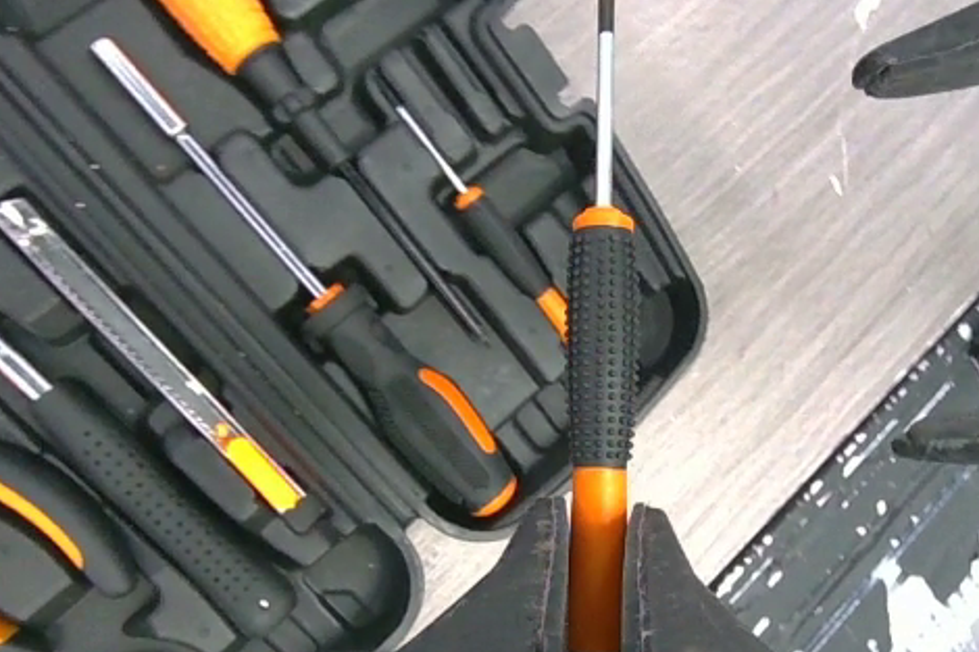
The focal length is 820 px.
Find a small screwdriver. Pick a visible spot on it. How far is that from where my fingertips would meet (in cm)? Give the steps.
Where the fingertips would meet: pixel (590, 521), depth ≈ 14.9 cm
Small screwdriver: pixel (428, 415), depth ≈ 28.6 cm
Ahead = object depth - fingertip depth = 28.6 - 14.9 = 13.7 cm
Right of the fingertips ≈ -5.9 cm
Down from the fingertips ≈ -2.1 cm
Distance = √(ahead² + right² + down²) = √(13.7² + (-5.9)² + (-2.1)²) = 15.1 cm
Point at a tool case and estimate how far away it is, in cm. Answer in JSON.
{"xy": [405, 3], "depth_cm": 29.6}
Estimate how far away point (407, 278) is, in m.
0.288
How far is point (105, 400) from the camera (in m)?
0.271
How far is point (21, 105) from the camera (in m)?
0.238
